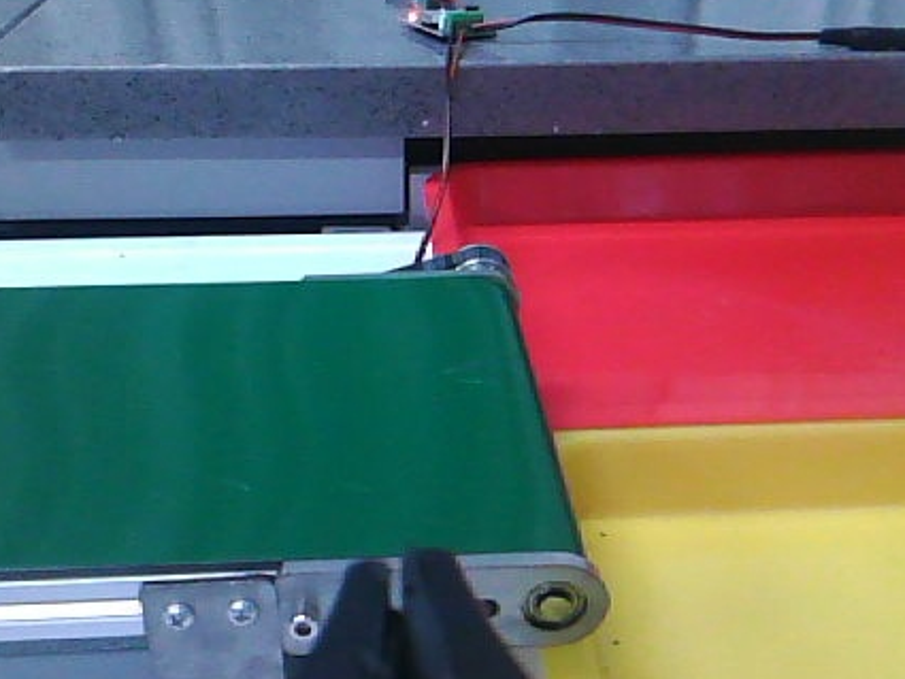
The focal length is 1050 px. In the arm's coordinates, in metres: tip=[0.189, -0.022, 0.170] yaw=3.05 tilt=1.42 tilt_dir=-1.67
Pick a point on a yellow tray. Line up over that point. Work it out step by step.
Yellow tray: at (831, 665)
Where the gripper would land: below the picture
Offset right in the picture ≈ 0.127 m
Offset up in the picture ≈ 0.143 m
Picture right, in the arm's axes = (cos(yaw), sin(yaw)) = (cos(3.05), sin(3.05)) = (-0.996, 0.091)
Picture up, in the arm's axes = (-sin(yaw), cos(yaw)) = (-0.091, -0.996)
Move = offset right * picture right + offset up * picture up = 0.127 * (-0.996, 0.091) + 0.143 * (-0.091, -0.996) = (-0.140, -0.131) m
Target = tip + move = (0.189, -0.022) + (-0.140, -0.131) = (0.049, -0.153) m
Distance to move = sqrt((-0.140)^2 + (-0.131)^2) = 0.192 m
Lined up before the move (within 0.02 m)? 0.192 >= 0.02, so no
